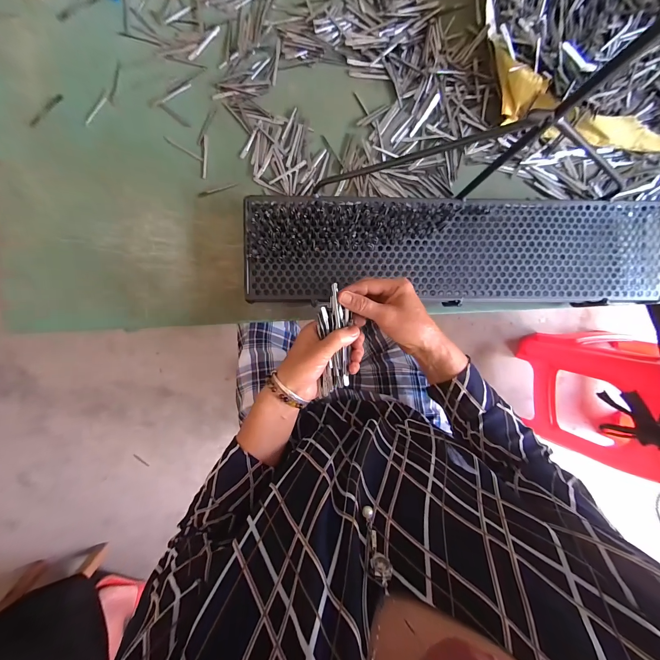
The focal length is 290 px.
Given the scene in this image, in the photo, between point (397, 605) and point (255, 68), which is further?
point (255, 68)

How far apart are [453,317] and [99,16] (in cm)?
116.1

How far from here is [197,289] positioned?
0.46 metres

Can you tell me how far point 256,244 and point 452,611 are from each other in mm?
410

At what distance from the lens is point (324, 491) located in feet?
0.92

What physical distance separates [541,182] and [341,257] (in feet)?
1.22

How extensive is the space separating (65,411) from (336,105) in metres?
1.44

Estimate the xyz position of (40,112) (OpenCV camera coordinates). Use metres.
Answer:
(-0.455, -0.342, 0.452)

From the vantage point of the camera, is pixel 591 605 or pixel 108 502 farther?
pixel 108 502

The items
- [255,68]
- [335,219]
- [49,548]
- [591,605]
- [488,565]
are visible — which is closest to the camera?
[591,605]

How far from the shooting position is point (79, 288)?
1.479 ft

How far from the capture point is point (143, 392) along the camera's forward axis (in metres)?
1.08

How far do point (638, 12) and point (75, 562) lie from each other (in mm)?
2067

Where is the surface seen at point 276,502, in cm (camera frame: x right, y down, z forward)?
(-5.1, 16.7, 27.8)

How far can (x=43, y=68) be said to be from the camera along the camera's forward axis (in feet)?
1.48

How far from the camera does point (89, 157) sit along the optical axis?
1.519 feet

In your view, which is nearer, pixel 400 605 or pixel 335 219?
pixel 400 605

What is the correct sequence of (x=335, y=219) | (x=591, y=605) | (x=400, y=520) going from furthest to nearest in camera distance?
1. (x=335, y=219)
2. (x=400, y=520)
3. (x=591, y=605)

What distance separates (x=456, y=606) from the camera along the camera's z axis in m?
0.20

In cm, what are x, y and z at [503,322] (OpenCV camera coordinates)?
(67.7, -3.0, 112.3)

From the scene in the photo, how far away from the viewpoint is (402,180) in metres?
0.47

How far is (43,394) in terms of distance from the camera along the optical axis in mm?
1109

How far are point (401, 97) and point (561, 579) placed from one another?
1.992 feet
